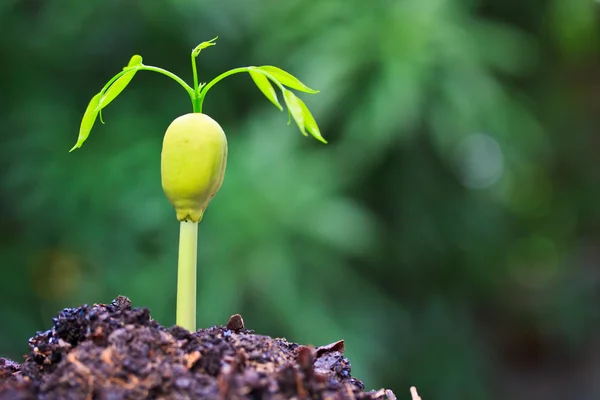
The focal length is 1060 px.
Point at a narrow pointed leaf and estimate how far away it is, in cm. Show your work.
Position in the image: (287, 79)
Edge pixels: (257, 67), (318, 92)
Size in the image = sqrt((318 - 257)^2 + (92 - 67)^2) = 66 px
True size ≈ 1.5 cm
Distance from the camera = focal length * true size / size in the image = 1060 * 1.5 / 66 = 24.1 cm
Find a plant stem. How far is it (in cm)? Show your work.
Position in the image: (187, 275)
Edge pixels: (186, 328), (188, 221)
Size in the image = sqrt((188 - 186)^2 + (328 - 221)^2) = 107 px
True size ≈ 2.4 cm
Distance from the camera = focal length * true size / size in the image = 1060 * 2.4 / 107 = 23.8 cm
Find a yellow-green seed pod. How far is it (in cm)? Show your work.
Position in the image: (193, 164)
Edge pixels: (187, 219), (198, 113)
Size in the image = sqrt((198 - 187)^2 + (219 - 113)^2) = 107 px
True size ≈ 2.4 cm
Distance from the camera = focal length * true size / size in the image = 1060 * 2.4 / 107 = 23.8 cm
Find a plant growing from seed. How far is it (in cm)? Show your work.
Position in the image: (198, 152)
Edge pixels: (176, 322), (216, 38)
Size in the image = sqrt((216 - 176)^2 + (322 - 38)^2) = 287 px
True size ≈ 6.4 cm
Distance from the camera = focal length * true size / size in the image = 1060 * 6.4 / 287 = 23.6 cm
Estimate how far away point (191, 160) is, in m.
0.23
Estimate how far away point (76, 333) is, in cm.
24.0
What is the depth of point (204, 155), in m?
0.23
